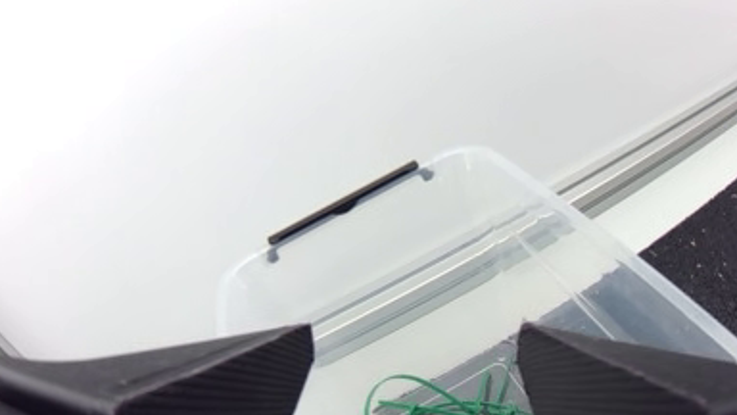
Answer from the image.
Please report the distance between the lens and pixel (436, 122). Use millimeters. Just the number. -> 383
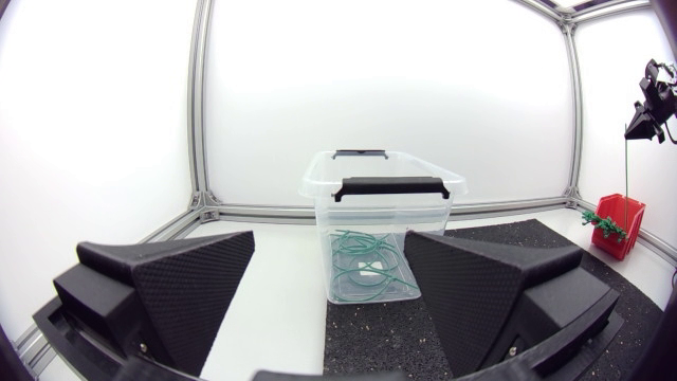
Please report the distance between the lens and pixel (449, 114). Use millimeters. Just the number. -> 586
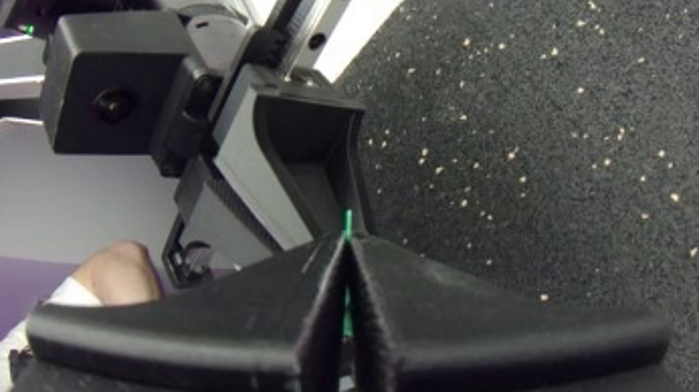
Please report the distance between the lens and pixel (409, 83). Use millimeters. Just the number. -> 429
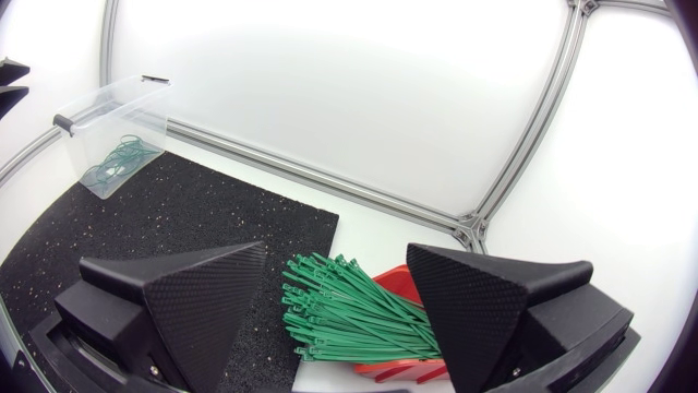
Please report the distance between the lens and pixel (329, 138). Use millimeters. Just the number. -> 584
